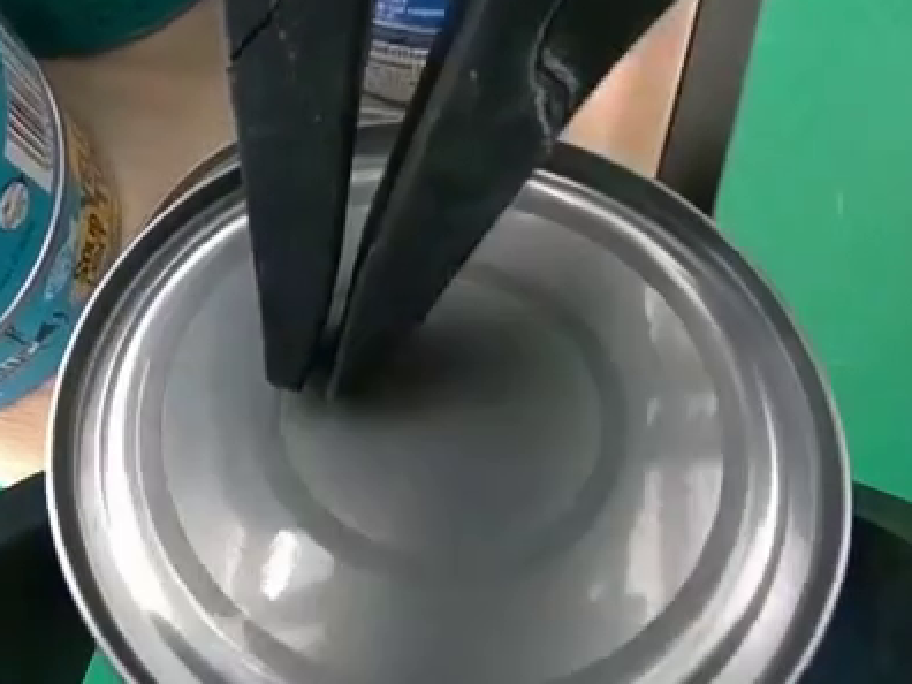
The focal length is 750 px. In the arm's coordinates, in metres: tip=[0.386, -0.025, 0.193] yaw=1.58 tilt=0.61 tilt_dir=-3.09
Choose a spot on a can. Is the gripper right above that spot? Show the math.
Can: at (503, 553)
Spot straight below the gripper: (427, 471)
Gap right in the picture: about 0.006 m
Gap up in the picture: about -0.011 m
Picture right, in the arm's axes = (cos(yaw), sin(yaw)) = (cos(1.58), sin(1.58)) = (-0.009, 1.000)
Picture up, in the arm's axes = (-sin(yaw), cos(yaw)) = (-1.000, -0.009)
Move = gap right * picture right + gap up * picture up = 0.006 * (-0.009, 1.000) + (-0.011) * (-1.000, -0.009) = (0.011, 0.006) m
Target = tip + move = (0.386, -0.025) + (0.011, 0.006) = (0.397, -0.019) m
Distance to move = sqrt(0.011^2 + 0.006^2) = 0.013 m
Lined up (within 0.02 m)? 0.013 < 0.02, so yes
